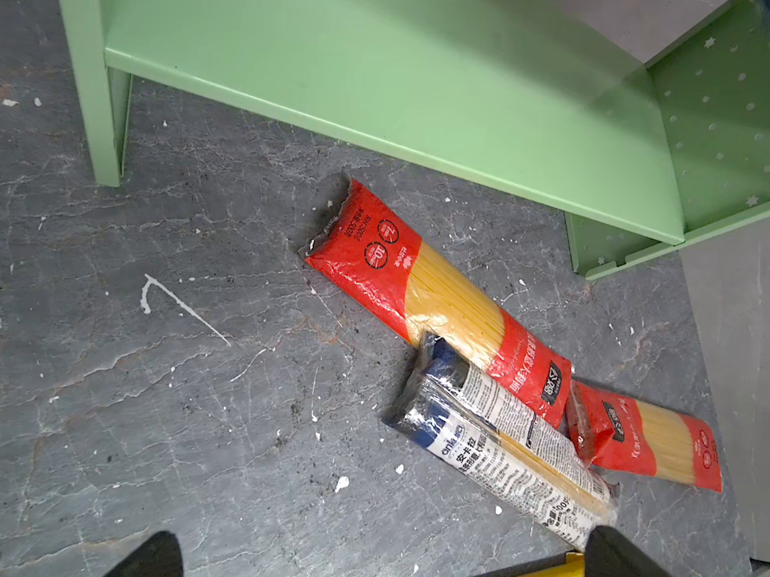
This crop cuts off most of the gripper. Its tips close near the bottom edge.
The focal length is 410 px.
Is my end effector aligned on the red-ended bag at pixel (375,257) inside 3 cm?
=> yes
How far should the end effector advance along its axis to be level with the red-ended bag at pixel (375,257)? A rough figure will do. Reply in plain English.
=> 26 cm from the fingertips.
